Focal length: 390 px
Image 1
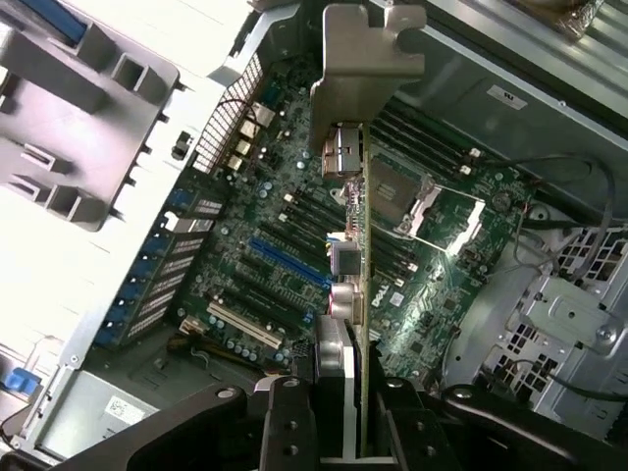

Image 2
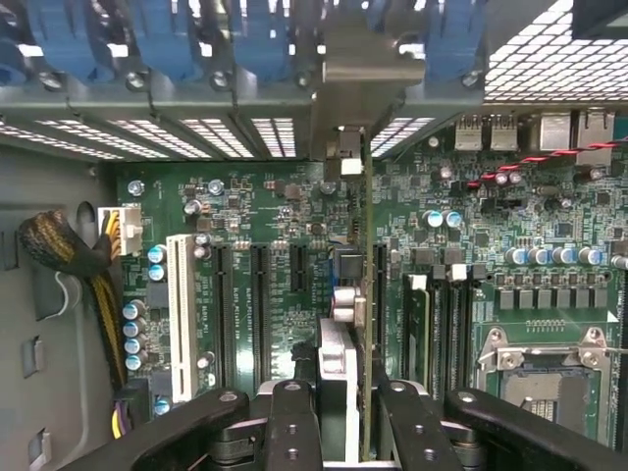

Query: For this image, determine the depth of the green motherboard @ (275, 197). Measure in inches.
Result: Relative to the camera, the green motherboard @ (275, 197) sits at a depth of 8.0 inches.
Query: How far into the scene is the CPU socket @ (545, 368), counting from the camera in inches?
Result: The camera's distance to the CPU socket @ (545, 368) comes out to 8.3 inches.
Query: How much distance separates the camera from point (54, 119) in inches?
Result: Point (54, 119) is at a depth of 4.1 inches.
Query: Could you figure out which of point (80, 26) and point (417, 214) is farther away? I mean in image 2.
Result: Of point (80, 26) and point (417, 214), the one with the larger depth is point (417, 214).
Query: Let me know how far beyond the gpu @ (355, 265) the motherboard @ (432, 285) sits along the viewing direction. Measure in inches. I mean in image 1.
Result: The front-to-back separation from the gpu @ (355, 265) back to the motherboard @ (432, 285) is 11.2 inches.
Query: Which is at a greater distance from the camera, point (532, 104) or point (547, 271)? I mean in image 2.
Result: From the camera's viewpoint, the farther of point (532, 104) and point (547, 271) is point (547, 271).
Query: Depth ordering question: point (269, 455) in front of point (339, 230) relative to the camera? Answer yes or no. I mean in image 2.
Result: yes
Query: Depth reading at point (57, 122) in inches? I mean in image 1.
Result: The range from the camera to point (57, 122) is 16.6 inches.
